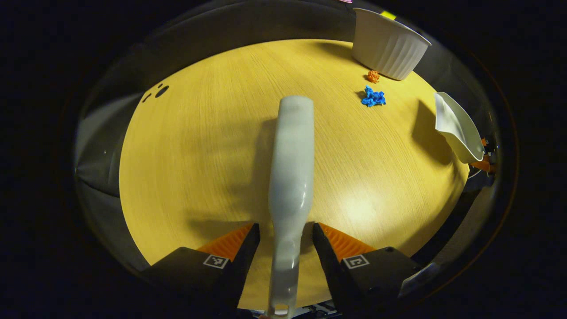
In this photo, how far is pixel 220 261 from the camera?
0.193 ft

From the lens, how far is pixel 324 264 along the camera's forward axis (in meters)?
0.080

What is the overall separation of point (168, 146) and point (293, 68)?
0.266 meters

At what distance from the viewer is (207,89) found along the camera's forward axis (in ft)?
0.649

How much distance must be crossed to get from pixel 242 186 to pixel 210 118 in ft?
0.403

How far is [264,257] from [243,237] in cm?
4.8

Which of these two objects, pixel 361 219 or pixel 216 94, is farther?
pixel 216 94

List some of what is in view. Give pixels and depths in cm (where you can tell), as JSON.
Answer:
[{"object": "ribbed white garbage bin", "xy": [387, 44]}, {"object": "wooden tabletop", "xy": [199, 155], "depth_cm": 15.6}, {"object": "small broom", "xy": [290, 177]}]

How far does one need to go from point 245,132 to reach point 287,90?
0.343ft

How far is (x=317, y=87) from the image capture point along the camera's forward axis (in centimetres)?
19.8

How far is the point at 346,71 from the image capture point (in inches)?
8.75

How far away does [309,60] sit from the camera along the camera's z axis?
0.744 feet

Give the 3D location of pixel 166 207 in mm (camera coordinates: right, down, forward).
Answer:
(-154, 68, 131)

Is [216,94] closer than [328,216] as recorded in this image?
No

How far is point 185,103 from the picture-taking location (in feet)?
0.618

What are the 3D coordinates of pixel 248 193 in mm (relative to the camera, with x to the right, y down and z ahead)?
(-36, 37, 142)

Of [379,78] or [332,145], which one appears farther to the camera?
[379,78]

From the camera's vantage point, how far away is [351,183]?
147 mm
